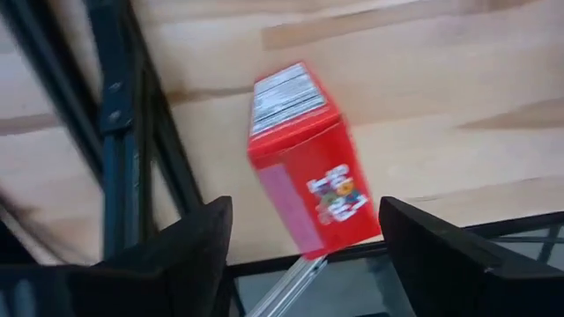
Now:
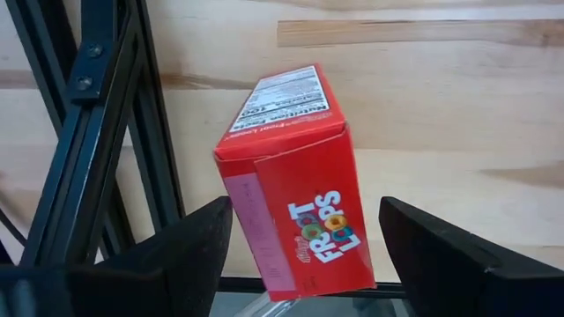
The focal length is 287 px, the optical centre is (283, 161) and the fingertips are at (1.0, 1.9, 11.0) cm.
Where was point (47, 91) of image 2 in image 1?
[72, 127]
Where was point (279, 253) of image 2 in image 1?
[307, 220]
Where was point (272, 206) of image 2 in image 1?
[297, 185]
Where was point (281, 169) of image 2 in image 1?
[299, 156]
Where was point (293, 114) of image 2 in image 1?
[299, 112]
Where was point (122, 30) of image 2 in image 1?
[134, 62]
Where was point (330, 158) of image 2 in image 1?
[334, 142]
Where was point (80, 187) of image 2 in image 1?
[132, 202]
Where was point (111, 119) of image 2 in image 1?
[141, 141]
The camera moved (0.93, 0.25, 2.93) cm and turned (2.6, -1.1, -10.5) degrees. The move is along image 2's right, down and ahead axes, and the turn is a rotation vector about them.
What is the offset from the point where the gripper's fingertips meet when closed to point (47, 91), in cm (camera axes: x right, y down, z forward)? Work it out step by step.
Match in image 1: (72, 127)
Lens distortion: small
With the camera's turn undone = (72, 127) rotated by (-2.6, 1.1, 10.5) degrees = (90, 104)
Shift in x = 90 − 47 = 43 px
Pixels from centre = 90 − 283 = -193 px
Depth = (focal length × move right − pixels from centre × move ahead) / shift = (287 × 0.93 − (-193) × 2.93) / 43 = (266.91 − (-565.49)) / 43 = 832.4 / 43 = 19.4 cm
Right of the camera ≈ -16.3 cm
Down from the camera ≈ -4.8 cm
Offset = (right, down, depth) − fingertips = (-16.3, -4.8, 19.4) − (1.0, 1.9, 11.0) = (-17.3, -6.7, 8.4) cm
Between the fingers? no
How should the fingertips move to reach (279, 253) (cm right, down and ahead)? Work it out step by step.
Match in image 1: (307, 220)
Lens distortion: small
With the camera's turn undone = (307, 220) rotated by (-2.6, 1.1, 10.5) degrees = (300, 238)
Shift in x = 300 − 279 = 21 px
Pixels from centre = 300 − 283 = 17 px
Depth = (focal length × move right − pixels from centre × move ahead) / shift = (287 × 0.93 − 17 × 2.93) / 21 = (266.91 − 49.81) / 21 = 217.1 / 21 = 10.3 cm
Right of the camera = (x − centre x) × depth / focal length = (279 − 283) × 10.3 / 287 = -0.1 cm
Down from the camera = (y − centre y) × depth / focal length = (253 − 161) × 10.3 / 287 = 3.3 cm
Offset = (right, down, depth) − fingertips = (-0.1, 3.3, 10.3) − (1.0, 1.9, 11.0) = (-1.1, 1.4, -0.7) cm
Between the fingers? maybe
